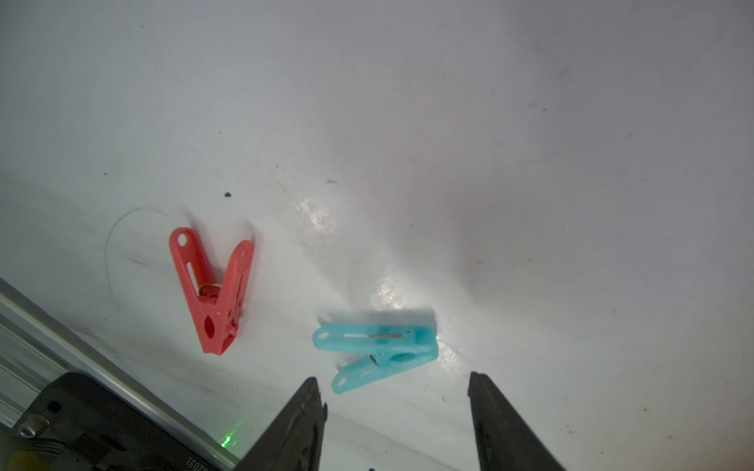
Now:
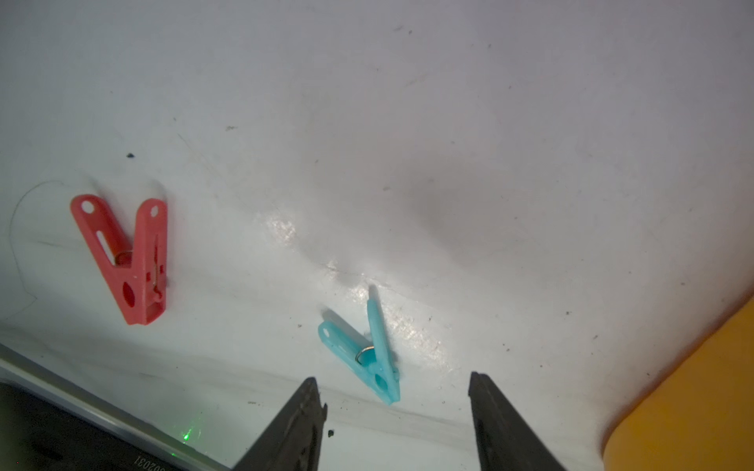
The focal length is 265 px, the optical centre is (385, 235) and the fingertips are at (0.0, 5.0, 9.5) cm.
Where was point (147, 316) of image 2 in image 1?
[222, 347]
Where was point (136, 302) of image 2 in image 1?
[215, 334]
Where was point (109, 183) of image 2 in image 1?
[203, 216]
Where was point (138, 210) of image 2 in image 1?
[232, 253]
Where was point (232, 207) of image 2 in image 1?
[317, 256]
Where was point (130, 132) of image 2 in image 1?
[230, 174]
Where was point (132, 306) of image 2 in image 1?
[210, 338]
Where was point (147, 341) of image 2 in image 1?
[214, 362]
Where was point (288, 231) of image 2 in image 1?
[366, 284]
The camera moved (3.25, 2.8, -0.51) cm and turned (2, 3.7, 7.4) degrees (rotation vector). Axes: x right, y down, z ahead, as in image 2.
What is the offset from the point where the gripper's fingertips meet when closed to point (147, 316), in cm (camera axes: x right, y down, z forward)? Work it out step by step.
In image 1: (222, 347)
Lens distortion: small
With the camera's turn undone = (222, 347) rotated by (-2, -3.7, -7.4) degrees = (212, 386)
Parallax in y = 386 - 316 = 70 px
Pixels from centre = 386 - 235 = 151 px
Depth = (focal length × move down - pixels from centre × move ahead) / parallax = (265 × 2.8 - 151 × (-0.51)) / 70 = (742 - (-77.01)) / 70 = 819.01 / 70 = 11.7 cm
Right of the camera ≈ -10.6 cm
Down from the camera ≈ 3.4 cm
Offset = (right, down, depth) - fingertips = (-10.6, 3.4, 11.7) - (0.0, 5.0, 9.5) = (-10.6, -1.6, 2.2) cm
Between the fingers? no
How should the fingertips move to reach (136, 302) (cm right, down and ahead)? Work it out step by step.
In image 1: (215, 334)
Lens distortion: small
With the camera's turn undone = (215, 334) rotated by (-2, -3.7, -7.4) degrees = (203, 373)
Parallax in y = 373 - 302 = 71 px
Pixels from centre = 373 - 235 = 138 px
Depth = (focal length × move down - pixels from centre × move ahead) / parallax = (265 × 2.8 - 138 × (-0.51)) / 71 = (742 - (-70.38)) / 71 = 812.38 / 71 = 11.4 cm
Right of the camera ≈ -10.8 cm
Down from the camera ≈ 2.7 cm
Offset = (right, down, depth) - fingertips = (-10.8, 2.7, 11.4) - (0.0, 5.0, 9.5) = (-10.8, -2.3, 1.9) cm
Between the fingers? no
